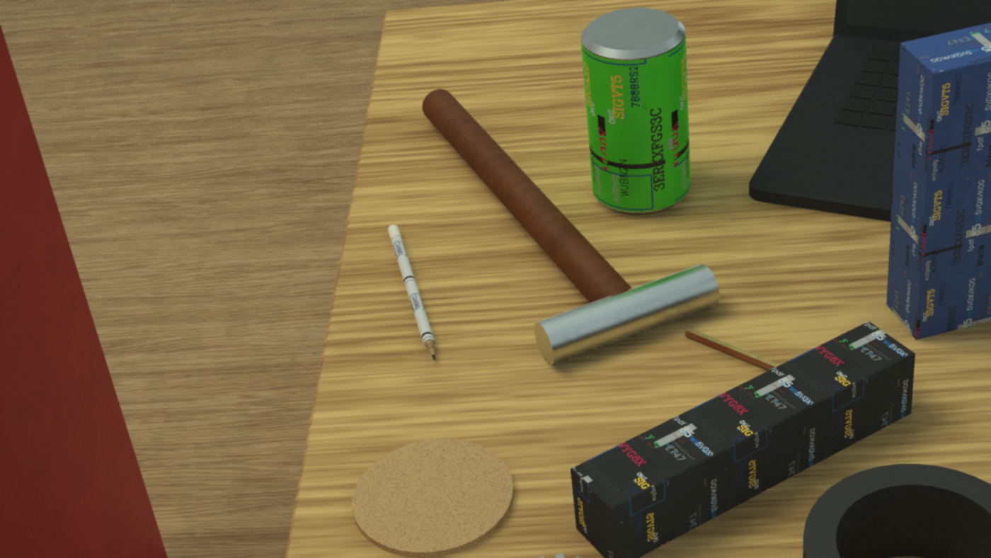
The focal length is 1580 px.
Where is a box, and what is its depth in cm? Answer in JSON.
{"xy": [742, 442], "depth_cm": 79.0}
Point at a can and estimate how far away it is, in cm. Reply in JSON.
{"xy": [637, 110], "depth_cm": 99.1}
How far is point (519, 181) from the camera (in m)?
1.042
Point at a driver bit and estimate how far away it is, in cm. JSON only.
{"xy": [730, 350], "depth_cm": 91.0}
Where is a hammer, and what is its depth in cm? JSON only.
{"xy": [570, 251], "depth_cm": 97.4}
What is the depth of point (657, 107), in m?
0.992
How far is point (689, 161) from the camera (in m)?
1.046
